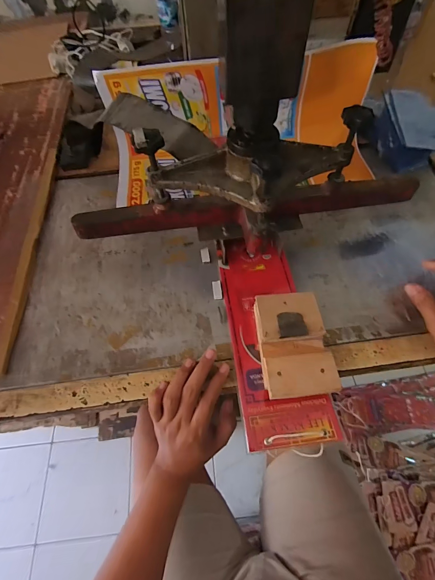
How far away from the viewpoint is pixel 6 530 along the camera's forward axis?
1.059 metres

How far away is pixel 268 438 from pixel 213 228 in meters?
0.285

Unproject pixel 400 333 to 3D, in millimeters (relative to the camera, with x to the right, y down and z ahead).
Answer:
(243, 57, 406)

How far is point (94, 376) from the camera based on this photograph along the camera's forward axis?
390mm

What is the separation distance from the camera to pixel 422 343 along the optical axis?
0.401 m

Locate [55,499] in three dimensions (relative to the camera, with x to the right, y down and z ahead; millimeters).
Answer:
(-586, 757, 1103)

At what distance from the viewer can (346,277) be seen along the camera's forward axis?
45.3 cm

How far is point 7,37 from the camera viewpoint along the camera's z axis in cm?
90.9

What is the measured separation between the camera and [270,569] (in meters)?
0.435

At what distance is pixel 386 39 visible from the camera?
46.7 centimetres

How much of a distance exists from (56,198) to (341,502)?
0.702m

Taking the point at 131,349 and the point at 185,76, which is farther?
the point at 185,76

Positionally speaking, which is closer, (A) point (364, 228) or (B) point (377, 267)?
(B) point (377, 267)

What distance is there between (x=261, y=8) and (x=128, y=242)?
0.354 metres

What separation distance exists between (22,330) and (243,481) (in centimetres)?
97.6

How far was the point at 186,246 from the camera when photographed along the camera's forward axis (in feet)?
1.643

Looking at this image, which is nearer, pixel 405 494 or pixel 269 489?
pixel 269 489

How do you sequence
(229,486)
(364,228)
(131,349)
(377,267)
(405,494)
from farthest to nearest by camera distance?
(229,486)
(405,494)
(364,228)
(377,267)
(131,349)

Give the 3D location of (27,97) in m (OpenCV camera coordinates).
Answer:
(-0.460, -0.466, 0.742)

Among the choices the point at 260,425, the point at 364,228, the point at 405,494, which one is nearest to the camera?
the point at 260,425

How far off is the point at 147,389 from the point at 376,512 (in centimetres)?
90.5

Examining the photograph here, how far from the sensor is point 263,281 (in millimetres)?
453

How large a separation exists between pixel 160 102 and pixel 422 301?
1.772 feet
